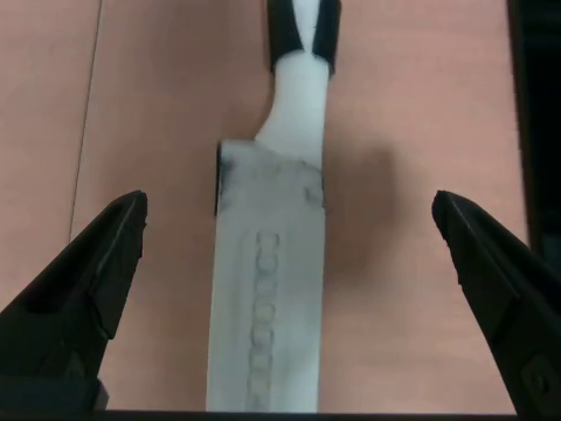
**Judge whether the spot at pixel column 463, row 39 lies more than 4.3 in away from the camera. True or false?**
True

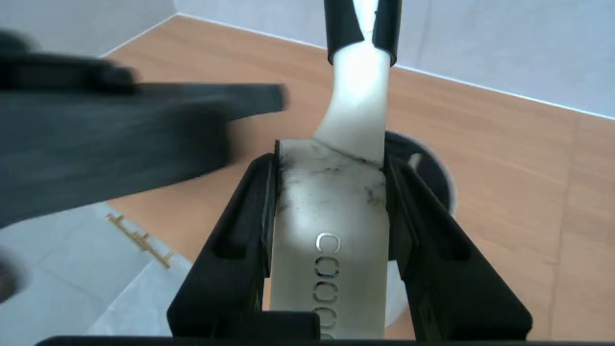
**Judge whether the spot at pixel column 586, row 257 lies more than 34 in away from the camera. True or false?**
False

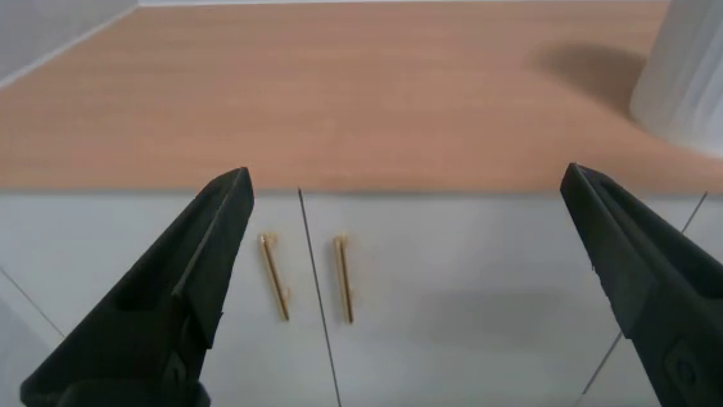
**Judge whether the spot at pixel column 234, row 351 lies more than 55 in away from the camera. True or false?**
False

